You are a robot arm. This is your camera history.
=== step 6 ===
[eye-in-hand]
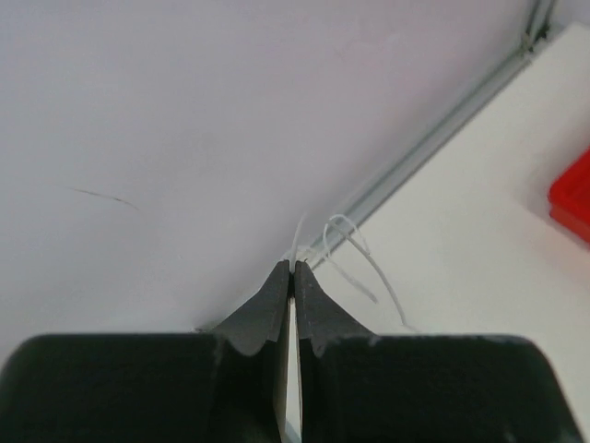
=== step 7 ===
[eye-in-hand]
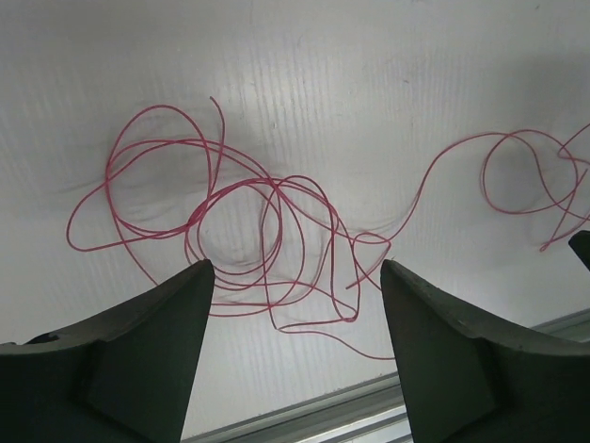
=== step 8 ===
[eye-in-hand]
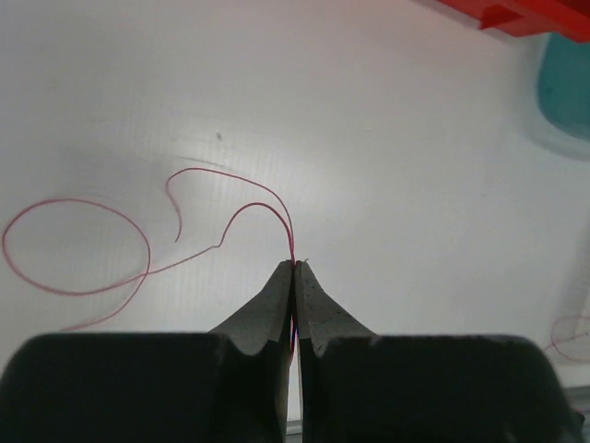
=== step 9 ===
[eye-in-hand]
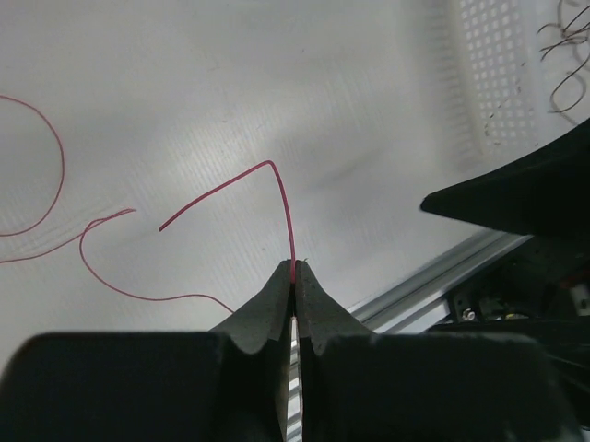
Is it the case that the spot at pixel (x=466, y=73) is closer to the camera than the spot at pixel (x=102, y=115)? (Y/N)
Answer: N.
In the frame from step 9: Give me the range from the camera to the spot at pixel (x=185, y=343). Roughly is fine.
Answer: 33 mm.
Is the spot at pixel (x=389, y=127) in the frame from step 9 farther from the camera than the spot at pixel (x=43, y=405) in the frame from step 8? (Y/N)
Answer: Y.
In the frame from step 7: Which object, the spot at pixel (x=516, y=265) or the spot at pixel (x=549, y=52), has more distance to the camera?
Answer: The spot at pixel (x=516, y=265).
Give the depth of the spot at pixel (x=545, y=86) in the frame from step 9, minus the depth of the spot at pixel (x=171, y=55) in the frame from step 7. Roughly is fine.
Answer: 254 mm.
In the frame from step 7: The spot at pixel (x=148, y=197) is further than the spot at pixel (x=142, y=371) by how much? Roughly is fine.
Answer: 122 mm.
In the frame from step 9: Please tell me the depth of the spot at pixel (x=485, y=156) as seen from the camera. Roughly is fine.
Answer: 428 mm.
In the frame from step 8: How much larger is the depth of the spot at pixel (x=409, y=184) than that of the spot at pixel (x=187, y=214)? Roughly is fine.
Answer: 70 mm.
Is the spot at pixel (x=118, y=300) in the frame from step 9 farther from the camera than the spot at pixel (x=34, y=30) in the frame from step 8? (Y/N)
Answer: Y.
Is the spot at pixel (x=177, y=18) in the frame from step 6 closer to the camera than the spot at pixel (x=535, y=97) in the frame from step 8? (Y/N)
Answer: Y.
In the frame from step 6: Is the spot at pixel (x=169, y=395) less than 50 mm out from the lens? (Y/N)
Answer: Y.
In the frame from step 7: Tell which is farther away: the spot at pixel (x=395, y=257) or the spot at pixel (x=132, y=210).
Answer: The spot at pixel (x=395, y=257).
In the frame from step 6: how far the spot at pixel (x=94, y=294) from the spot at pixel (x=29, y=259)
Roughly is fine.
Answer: 88 mm.
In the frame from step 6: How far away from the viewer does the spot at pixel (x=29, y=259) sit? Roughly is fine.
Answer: 300 mm.
